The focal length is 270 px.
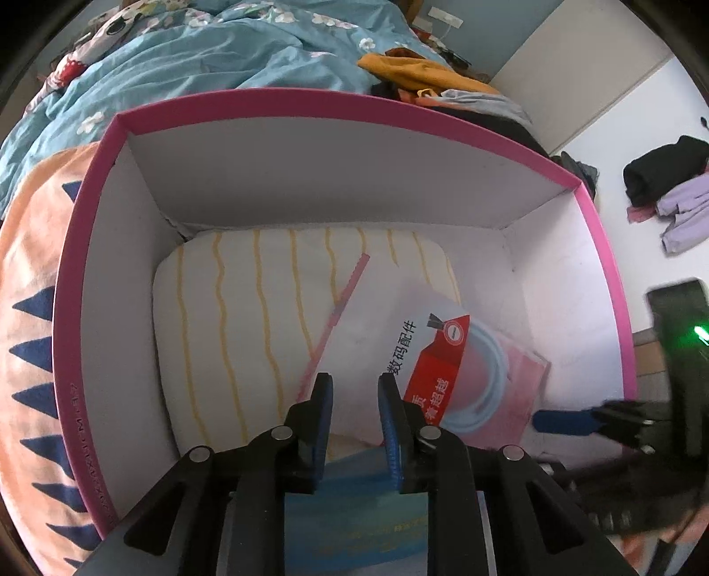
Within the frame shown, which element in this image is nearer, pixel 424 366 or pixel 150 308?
pixel 150 308

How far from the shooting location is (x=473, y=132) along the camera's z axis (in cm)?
10.9

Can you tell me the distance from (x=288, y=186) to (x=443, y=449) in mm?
135

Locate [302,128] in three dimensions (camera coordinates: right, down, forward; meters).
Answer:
(-0.022, -0.076, 0.093)

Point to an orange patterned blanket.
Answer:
(31,310)

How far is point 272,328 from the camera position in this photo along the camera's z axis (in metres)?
0.135

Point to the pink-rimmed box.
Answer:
(607, 284)

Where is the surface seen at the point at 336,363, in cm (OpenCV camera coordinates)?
(-1.1, 2.7, 14.2)

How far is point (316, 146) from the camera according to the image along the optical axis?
0.105 m

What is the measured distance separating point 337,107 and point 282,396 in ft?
0.437

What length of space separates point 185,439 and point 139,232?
96 millimetres

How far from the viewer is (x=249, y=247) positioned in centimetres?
14.1

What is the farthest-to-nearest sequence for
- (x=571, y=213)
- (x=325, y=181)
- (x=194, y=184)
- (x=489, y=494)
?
(x=571, y=213) → (x=325, y=181) → (x=194, y=184) → (x=489, y=494)

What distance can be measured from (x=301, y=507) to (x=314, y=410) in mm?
72

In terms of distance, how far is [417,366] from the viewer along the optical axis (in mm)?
148

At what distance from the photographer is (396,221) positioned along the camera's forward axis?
0.628ft

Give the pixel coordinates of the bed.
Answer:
(222, 53)

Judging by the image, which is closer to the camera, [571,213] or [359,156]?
[359,156]

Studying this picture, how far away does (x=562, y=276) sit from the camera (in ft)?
0.608

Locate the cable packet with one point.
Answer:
(452, 368)

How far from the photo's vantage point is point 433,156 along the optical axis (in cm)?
12.6
